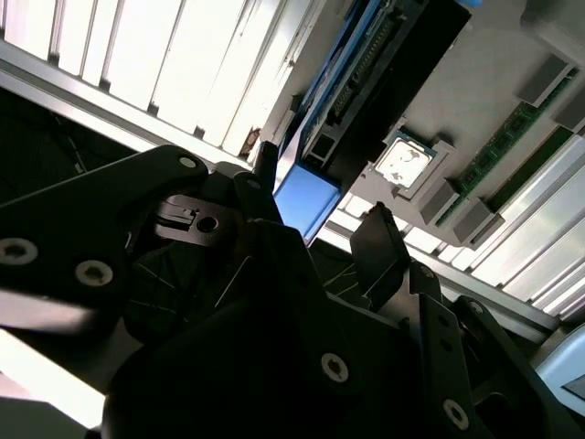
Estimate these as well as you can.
What is the depth value of the point at (301, 251) in m? Roughly is fine. Return JSON.
Answer:
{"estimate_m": 0.09}
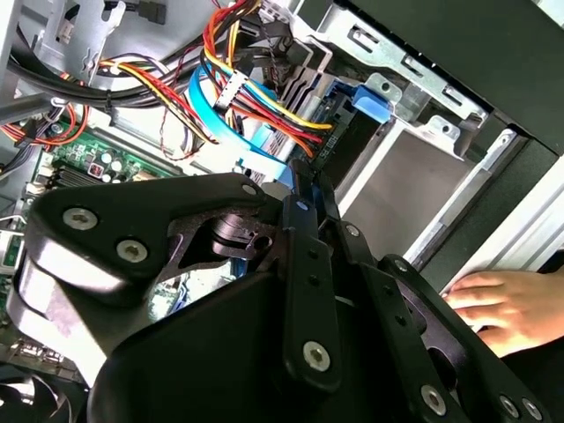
What is the depth value of the point at (308, 246) in m? Roughly is fine. Return JSON.
Answer:
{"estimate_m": 0.10}
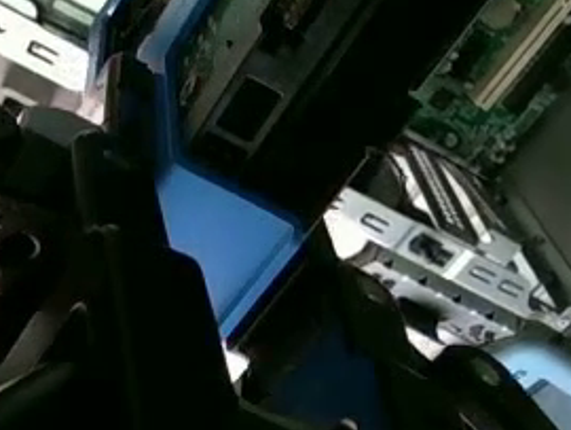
What is the depth value of the point at (375, 316) in m? Roughly is fine. Return JSON.
Answer:
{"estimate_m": 0.13}
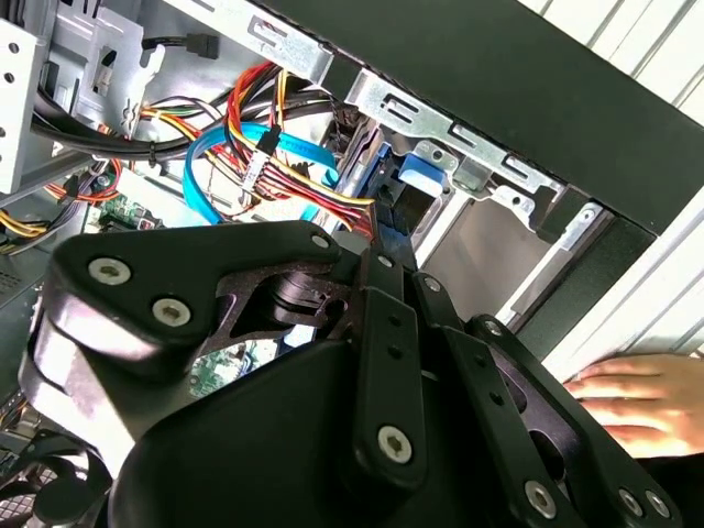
What is the depth value of the point at (426, 188) in m? Roughly is fine. Return JSON.
Answer:
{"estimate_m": 0.16}
